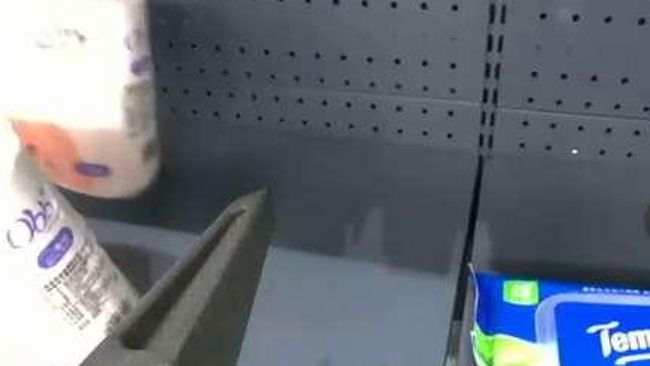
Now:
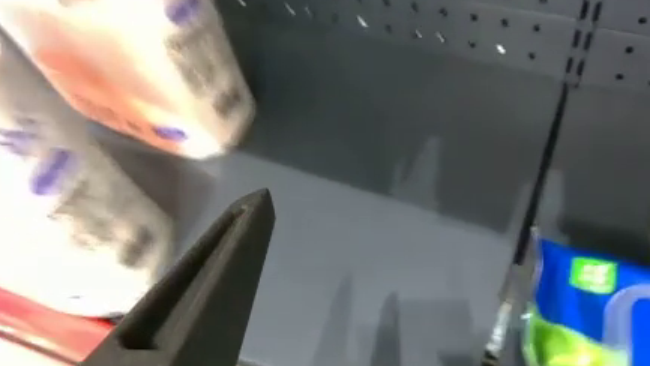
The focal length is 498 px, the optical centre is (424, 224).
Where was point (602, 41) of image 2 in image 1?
[503, 118]
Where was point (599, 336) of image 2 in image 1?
[533, 337]
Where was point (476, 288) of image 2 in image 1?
[428, 323]
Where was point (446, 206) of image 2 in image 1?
[394, 260]
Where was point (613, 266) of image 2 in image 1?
[534, 283]
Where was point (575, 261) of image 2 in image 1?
[505, 284]
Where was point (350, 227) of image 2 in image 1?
[311, 287]
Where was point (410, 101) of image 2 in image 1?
[352, 180]
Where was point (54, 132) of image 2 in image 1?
[59, 212]
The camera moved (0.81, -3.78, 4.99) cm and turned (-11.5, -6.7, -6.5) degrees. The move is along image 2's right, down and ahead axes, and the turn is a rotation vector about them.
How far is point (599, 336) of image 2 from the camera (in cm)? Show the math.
In image 1: (533, 337)
Lens distortion: small
With the camera's turn undone = (533, 337) rotated by (11.5, 6.7, 6.5) degrees = (584, 252)
Shift in y = 252 − 336 = -84 px
Pixels from centre = 252 − 224 = 28 px
Depth = (focal length × move down − pixels from centre × move ahead) / shift = (498 × (-3.78) − 28 × 4.99) / (-84) = (-1882.44 − 139.72) / (-84) = -2022.16 / (-84) = 24.1 cm
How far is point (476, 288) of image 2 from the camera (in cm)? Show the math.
In image 1: (428, 323)
Lens distortion: small
With the camera's turn undone = (428, 323) rotated by (11.5, 6.7, 6.5) degrees = (480, 225)
Shift in y = 225 − 288 = -63 px
Pixels from centre = 225 − 224 = 1 px
Depth = (focal length × move down − pixels from centre × move ahead) / shift = (498 × (-3.78) − 1 × 4.99) / (-63) = (-1882.44 − 4.99) / (-63) = -1887.43 / (-63) = 30.0 cm
